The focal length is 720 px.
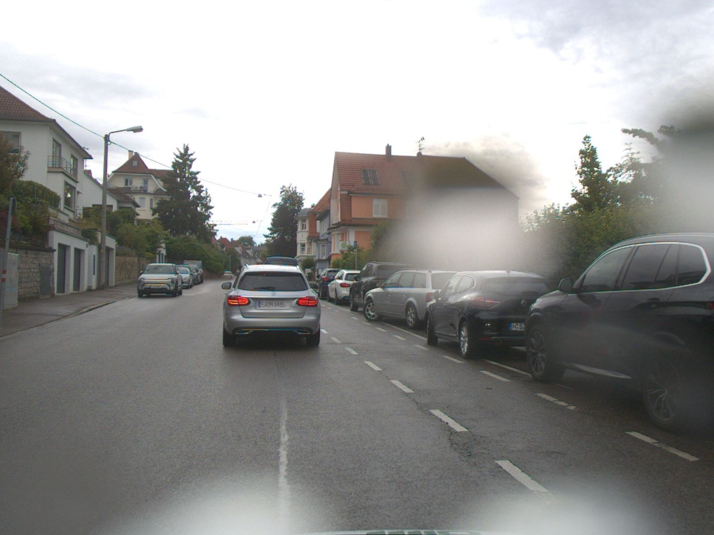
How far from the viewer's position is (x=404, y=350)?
40.1 feet

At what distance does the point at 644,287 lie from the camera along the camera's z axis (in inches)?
283

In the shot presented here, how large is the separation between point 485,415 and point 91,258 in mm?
35705

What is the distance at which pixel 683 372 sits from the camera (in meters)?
6.46

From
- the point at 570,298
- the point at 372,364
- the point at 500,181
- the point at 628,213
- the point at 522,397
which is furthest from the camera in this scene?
the point at 500,181

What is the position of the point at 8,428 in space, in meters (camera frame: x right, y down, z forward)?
(-3.23, 1.42, 6.83)

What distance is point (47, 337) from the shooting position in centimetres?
1463

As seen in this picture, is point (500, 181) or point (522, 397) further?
point (500, 181)

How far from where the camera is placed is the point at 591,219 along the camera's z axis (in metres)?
15.8

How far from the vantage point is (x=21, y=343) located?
1419 cm

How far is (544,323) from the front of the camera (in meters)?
9.41

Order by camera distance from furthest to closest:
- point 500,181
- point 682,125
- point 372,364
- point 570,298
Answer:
point 500,181 → point 682,125 → point 372,364 → point 570,298

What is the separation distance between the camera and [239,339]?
12.8 meters

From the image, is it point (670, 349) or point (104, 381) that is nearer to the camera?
point (670, 349)

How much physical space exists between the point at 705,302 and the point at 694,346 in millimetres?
379

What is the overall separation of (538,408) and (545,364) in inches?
93.5

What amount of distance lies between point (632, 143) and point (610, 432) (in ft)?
43.0

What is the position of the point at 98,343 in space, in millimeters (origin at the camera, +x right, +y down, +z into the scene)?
(-4884, 1375, 13845)

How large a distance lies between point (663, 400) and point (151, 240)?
62.7 m

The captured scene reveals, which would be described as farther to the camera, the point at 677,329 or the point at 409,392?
the point at 409,392

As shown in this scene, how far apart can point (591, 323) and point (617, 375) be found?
4.81 feet

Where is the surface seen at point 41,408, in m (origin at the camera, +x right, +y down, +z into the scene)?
(-3.29, 1.40, 7.68)

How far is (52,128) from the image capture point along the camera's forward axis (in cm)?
5373
